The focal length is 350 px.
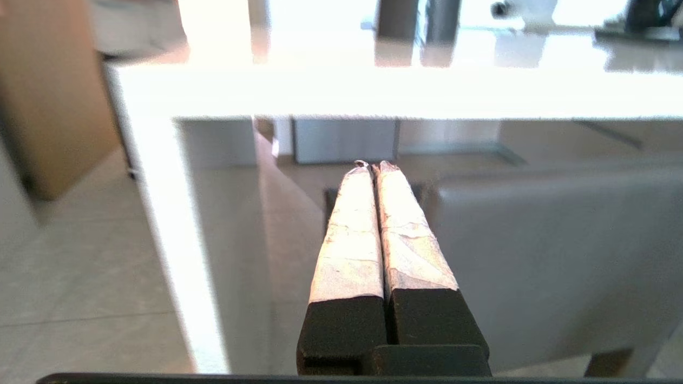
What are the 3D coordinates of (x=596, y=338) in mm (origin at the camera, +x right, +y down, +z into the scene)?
(303, 174, 413)

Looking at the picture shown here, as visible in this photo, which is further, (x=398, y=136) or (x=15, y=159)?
(x=398, y=136)

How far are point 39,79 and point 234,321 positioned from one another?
187.2 cm

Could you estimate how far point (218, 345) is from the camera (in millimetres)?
425

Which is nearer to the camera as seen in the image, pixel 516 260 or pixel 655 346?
pixel 516 260

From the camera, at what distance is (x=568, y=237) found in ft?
1.014

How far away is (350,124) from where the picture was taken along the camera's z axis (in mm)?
2099

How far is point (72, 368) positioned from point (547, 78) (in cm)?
126.8

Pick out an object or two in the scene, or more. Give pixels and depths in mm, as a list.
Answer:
- bar stool (551,256): 318 mm
- dark cylinder (408,19): 539 mm
- tiled floor (76,278): 1274 mm
- desk (373,91): 296 mm

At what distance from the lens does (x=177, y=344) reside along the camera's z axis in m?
1.048

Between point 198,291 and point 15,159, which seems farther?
point 15,159

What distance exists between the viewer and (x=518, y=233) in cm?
29.5

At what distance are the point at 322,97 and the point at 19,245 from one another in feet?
5.718

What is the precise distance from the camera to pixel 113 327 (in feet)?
3.575

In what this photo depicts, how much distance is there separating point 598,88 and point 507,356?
29.5 cm

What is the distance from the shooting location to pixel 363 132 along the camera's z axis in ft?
7.060

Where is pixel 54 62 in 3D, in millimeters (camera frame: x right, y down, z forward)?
(-1456, -657, 1778)

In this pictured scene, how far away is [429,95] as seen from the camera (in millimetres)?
307
